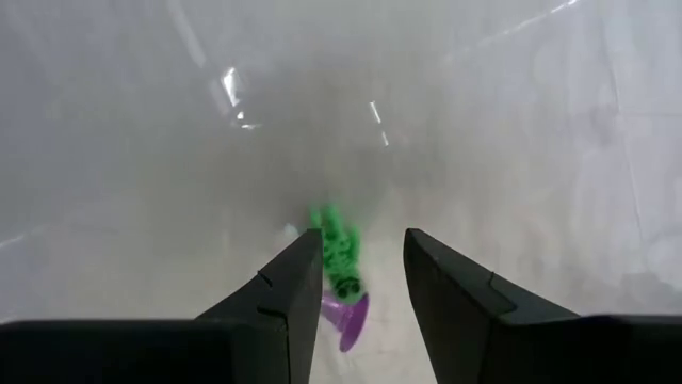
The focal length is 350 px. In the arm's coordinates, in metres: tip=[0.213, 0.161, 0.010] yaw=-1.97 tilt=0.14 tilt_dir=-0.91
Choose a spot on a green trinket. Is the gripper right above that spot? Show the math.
Green trinket: pixel (340, 251)
Where the gripper would land: (364, 228)
Offset right in the image ≈ -0.010 m
Offset up in the image ≈ -0.005 m
Image right, in the arm's axes = (cos(yaw), sin(yaw)) = (cos(-1.97), sin(-1.97)) = (-0.389, -0.921)
Image up, in the arm's axes = (-sin(yaw), cos(yaw)) = (0.921, -0.389)
Move = offset right × image right + offset up × image up = -0.010 × (-0.389, -0.921) + (-0.005) × (0.921, -0.389) = (-0.001, 0.011) m
Target = tip + move = (0.213, 0.161) + (-0.001, 0.011) = (0.212, 0.172) m
Length of the move = √((-0.001)² + 0.011²) = 0.011 m
Lined up (within 0.02 m)? 0.011 < 0.02, so yes
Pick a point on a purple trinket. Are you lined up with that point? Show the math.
Purple trinket: pixel (348, 318)
Where the gripper would land: (364, 228)
Offset right in the image ≈ -0.006 m
Offset up in the image ≈ -0.034 m
Image right, in the arm's axes = (cos(yaw), sin(yaw)) = (cos(-1.97), sin(-1.97)) = (-0.389, -0.921)
Image up, in the arm's axes = (-sin(yaw), cos(yaw)) = (0.921, -0.389)
Move = offset right × image right + offset up × image up = -0.006 × (-0.389, -0.921) + (-0.034) × (0.921, -0.389) = (-0.029, 0.019) m
Target = tip + move = (0.213, 0.161) + (-0.029, 0.019) = (0.184, 0.180) m
Length of the move = √((-0.029)² + 0.019²) = 0.035 m
Lined up (within 0.02 m)? 0.035 ≥ 0.02, so no
